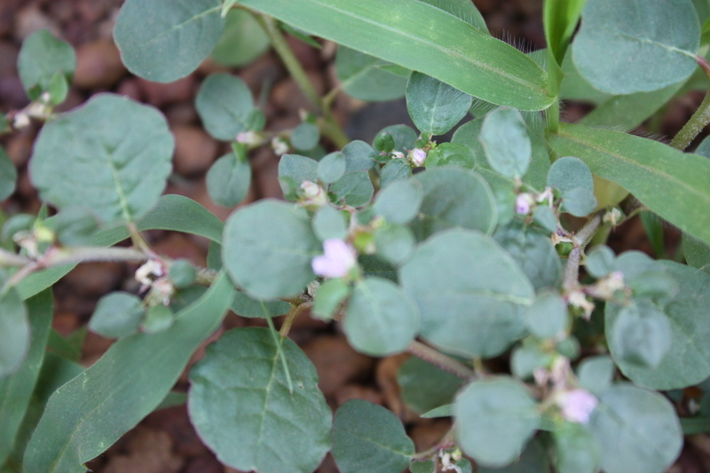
Operator: Compute the norm of the vector from the green leaf at (120, 388) to the plant stem at (578, 250). No need to be exact. Tell me briefly.
Robot: Approximately 8 cm.
Operator: Okay, the green leaf at (120, 388) versus the pink flower at (335, 259): which one's closer to the camera? Tell me briefly.
Robot: Pretty sure it's the pink flower.
Operator: Looking at this photo, what's the depth of pixel (420, 108)? No need to be exact. Tell me briefly.
Robot: 17 cm or so.
Operator: The plant stem at (578, 250) is less than 9.3 cm from camera, true?
Robot: No
Operator: Guess how far pixel (535, 93) is from the lens. No need to be exact. Tell me briefly.
Robot: About 17 cm.
Operator: how about the round green leaf at (104, 158), is it farther than 27 cm from the camera
Robot: No
Operator: Camera-to-pixel (351, 1) range? No need to be exact. Tell me briefly.
Robot: Roughly 17 cm from the viewpoint.
